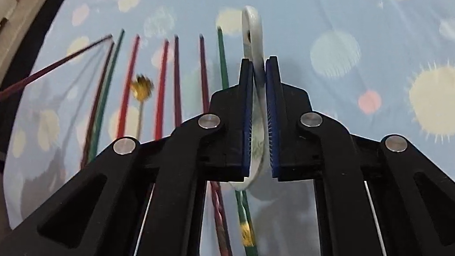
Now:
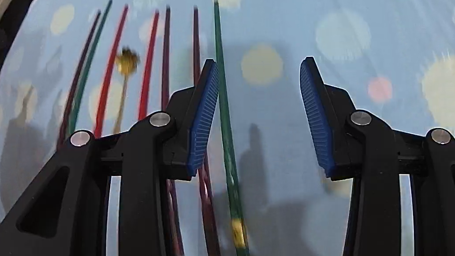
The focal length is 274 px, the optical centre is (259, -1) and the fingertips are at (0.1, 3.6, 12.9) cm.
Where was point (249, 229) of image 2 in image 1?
[256, 230]
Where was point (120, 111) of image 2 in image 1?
[137, 132]
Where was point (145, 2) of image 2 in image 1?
[154, 32]
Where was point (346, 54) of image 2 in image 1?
[338, 71]
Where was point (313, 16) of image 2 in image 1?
[307, 37]
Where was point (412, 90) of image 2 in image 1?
[399, 100]
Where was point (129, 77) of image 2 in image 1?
[144, 101]
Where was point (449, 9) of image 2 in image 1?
[436, 21]
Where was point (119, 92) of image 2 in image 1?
[136, 115]
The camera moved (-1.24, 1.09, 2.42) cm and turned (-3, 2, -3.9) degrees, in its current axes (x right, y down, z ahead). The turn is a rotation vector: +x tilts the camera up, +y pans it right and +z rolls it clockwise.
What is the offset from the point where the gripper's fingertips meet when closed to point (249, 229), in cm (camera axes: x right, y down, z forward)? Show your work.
Match in image 1: (256, 230)
Lens distortion: too large to triangulate
Estimated depth ≈ 13.2 cm
Right of the camera ≈ -0.6 cm
Down from the camera ≈ 15.0 cm
Offset = (right, down, depth) − fingertips = (-0.6, 15.0, 13.2) − (0.1, 3.6, 12.9) = (-0.7, 11.4, 0.3) cm
Is that point where the fingertips would close? no
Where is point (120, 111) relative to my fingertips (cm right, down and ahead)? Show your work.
Match in image 1: (137, 132)
Lens distortion: too large to triangulate
Estimated depth ≈ 21.1 cm
Right of the camera ≈ -12.6 cm
Down from the camera ≈ 10.1 cm
Offset = (right, down, depth) − fingertips = (-12.6, 10.1, 21.1) − (0.1, 3.6, 12.9) = (-12.7, 6.5, 8.2) cm
Is that point where the fingertips would close? no
